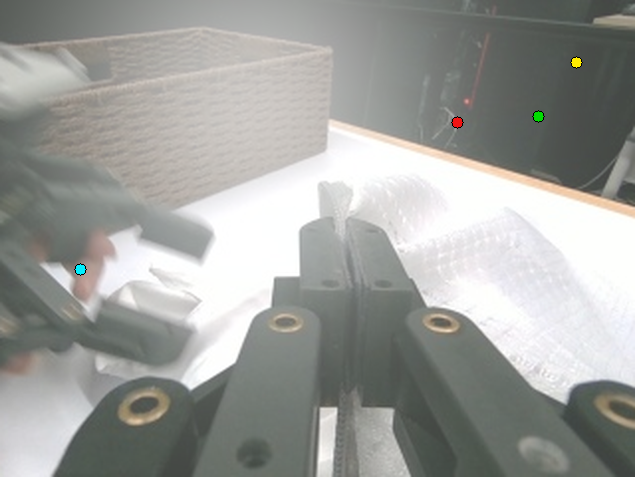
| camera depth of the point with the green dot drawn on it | 153 centimetres |
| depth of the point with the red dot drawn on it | 187 centimetres |
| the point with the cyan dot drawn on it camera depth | 22 centimetres |
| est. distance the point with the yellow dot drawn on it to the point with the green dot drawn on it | 19 centimetres |
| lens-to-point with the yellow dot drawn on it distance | 144 centimetres |
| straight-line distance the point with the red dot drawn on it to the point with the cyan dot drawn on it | 187 centimetres |
